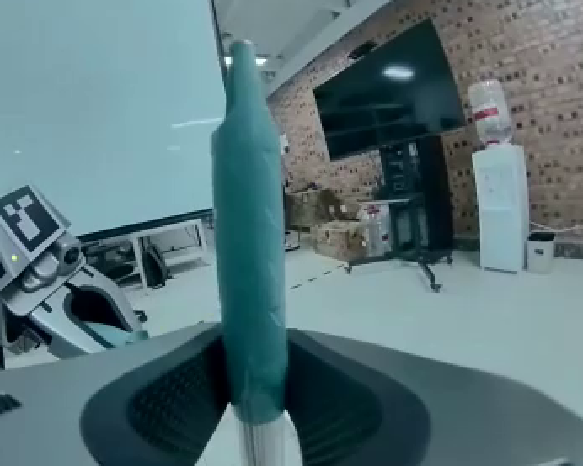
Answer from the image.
The surface at (353, 258) is at a depth of 234 centimetres.
Measured in 3D, the distance from the broom at (248, 160) to the surface at (147, 291) is 271 centimetres.
The camera is separated from the broom at (248, 160) by 7 centimetres.
